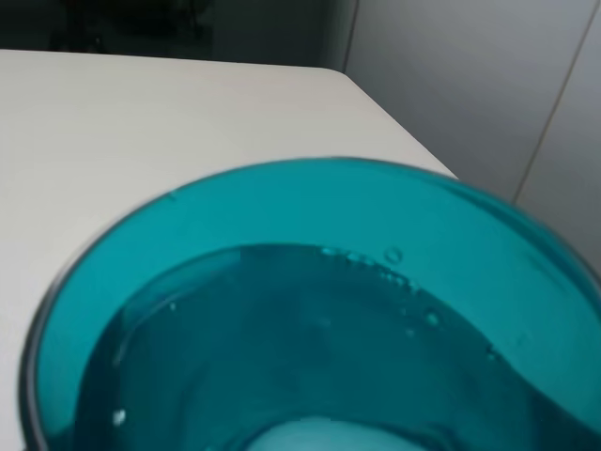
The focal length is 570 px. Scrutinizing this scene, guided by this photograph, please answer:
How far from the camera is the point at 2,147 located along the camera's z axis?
42.0 cm

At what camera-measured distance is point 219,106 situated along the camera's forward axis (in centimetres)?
52.3

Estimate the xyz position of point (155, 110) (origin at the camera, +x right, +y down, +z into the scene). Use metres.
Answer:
(-0.128, -0.101, 0.499)

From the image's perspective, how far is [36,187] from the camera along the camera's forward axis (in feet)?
1.255

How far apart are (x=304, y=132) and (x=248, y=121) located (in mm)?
51

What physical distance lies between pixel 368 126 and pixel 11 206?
305 mm

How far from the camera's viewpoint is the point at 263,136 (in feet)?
1.594

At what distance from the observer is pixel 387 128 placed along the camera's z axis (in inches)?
20.81

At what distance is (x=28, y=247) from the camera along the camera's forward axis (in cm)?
33.3

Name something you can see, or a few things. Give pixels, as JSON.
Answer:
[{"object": "teal cup", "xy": [310, 235]}]

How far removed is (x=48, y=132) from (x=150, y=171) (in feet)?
0.316

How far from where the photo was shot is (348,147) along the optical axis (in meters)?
0.489

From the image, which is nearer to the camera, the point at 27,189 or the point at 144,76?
the point at 27,189

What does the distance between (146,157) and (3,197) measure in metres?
0.103

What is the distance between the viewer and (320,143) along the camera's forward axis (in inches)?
19.26

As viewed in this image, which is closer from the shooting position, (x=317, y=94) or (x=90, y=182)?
(x=90, y=182)

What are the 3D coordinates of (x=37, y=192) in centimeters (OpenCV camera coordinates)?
(-17.4, -2.3, 37.9)
